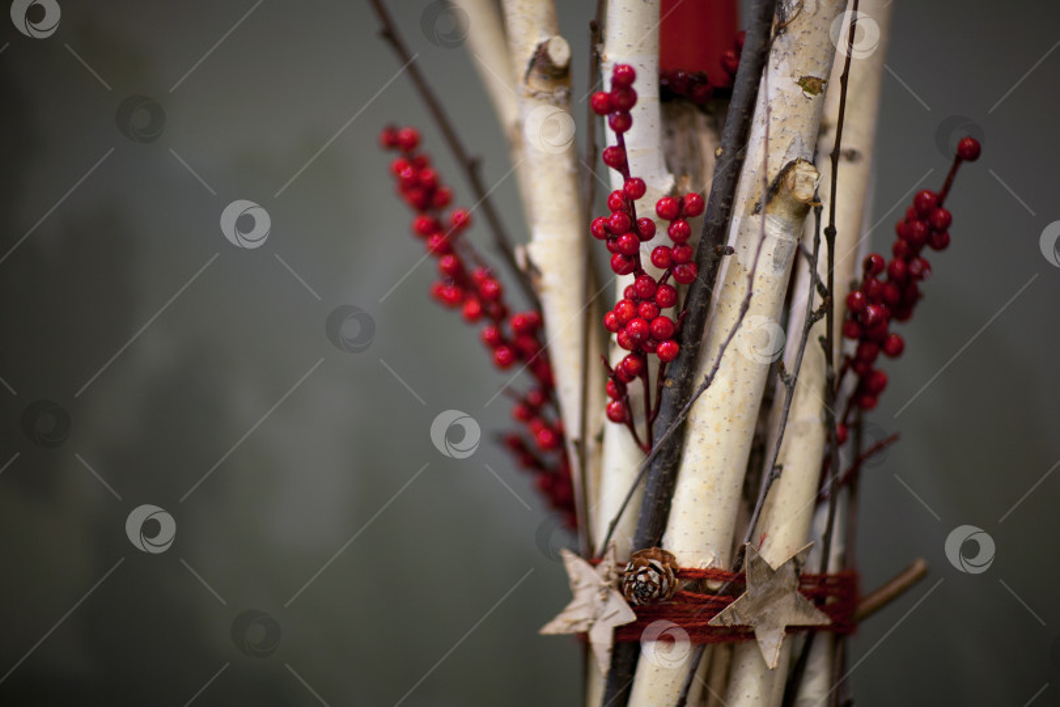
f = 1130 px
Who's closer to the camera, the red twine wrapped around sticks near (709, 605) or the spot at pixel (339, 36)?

red twine wrapped around sticks near (709, 605)

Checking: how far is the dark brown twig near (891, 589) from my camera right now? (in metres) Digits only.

0.657

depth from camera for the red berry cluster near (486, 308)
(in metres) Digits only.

0.690

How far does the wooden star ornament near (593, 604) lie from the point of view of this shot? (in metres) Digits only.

0.583

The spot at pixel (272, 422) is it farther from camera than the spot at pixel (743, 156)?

Yes

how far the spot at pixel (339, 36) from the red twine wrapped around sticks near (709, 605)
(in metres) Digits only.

0.556

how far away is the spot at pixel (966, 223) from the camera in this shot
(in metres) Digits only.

0.882

